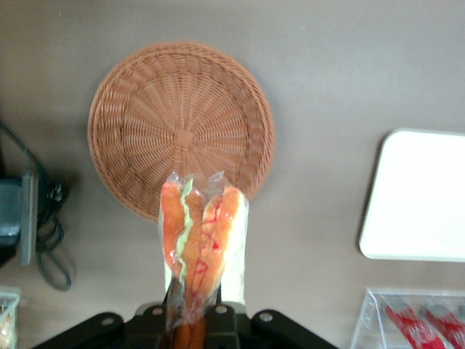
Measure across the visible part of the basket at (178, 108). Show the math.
Real span ≈ 28.4 cm
Opposite edges: (89, 147), (268, 107)
Apparent span = √((268 - 89)² + (147 - 107)²) = 183 px
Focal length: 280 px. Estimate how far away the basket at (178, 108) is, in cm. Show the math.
Distance = focal length × real span / apparent span = 280 × 28.4 / 183 = 43.5 cm
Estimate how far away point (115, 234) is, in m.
0.54
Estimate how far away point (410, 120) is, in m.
0.51
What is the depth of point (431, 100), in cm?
50.6
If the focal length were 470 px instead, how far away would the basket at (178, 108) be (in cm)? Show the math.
Distance = focal length × real span / apparent span = 470 × 28.4 / 183 = 72.9 cm
